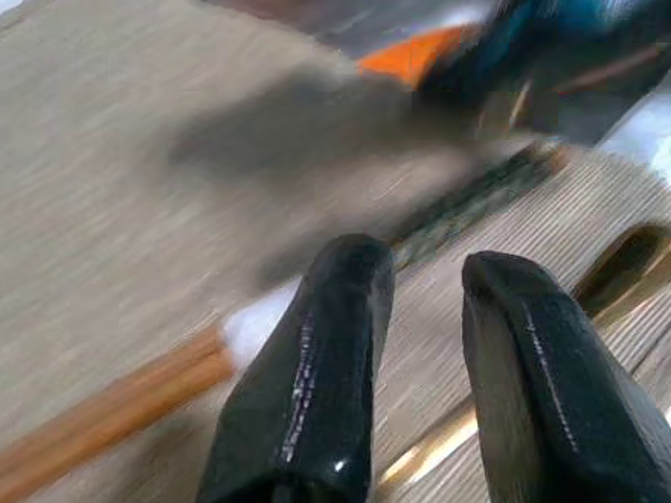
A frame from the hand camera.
Do you think the spot at (x=301, y=333) or the spoon seen at (x=630, y=258) is closer to the camera? Use a full sentence.

Between the spot at (x=301, y=333) and the spoon seen at (x=630, y=258), the one closer to the camera is the spot at (x=301, y=333).

distance camera the spot at (x=20, y=386)
A rough figure will do. Use a full sentence.

The range from the camera to the spot at (x=20, y=386) is 17 cm.

Give the depth of the spot at (x=432, y=163) relative to the camera. A rough figure will do. Tell me briefly.

The spot at (x=432, y=163) is at a depth of 20 cm.

